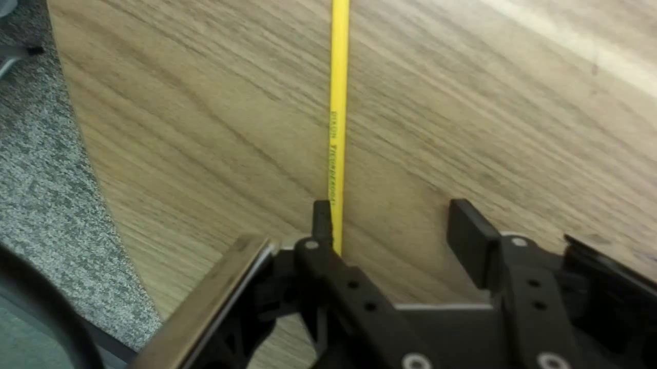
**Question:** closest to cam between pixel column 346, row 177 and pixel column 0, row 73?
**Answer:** pixel column 346, row 177

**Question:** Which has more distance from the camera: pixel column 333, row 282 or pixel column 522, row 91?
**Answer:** pixel column 522, row 91

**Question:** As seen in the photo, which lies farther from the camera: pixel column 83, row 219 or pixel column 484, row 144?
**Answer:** pixel column 83, row 219

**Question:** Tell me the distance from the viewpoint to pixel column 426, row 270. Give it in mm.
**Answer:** about 194 mm

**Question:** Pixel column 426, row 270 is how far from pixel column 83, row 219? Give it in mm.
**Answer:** about 1204 mm

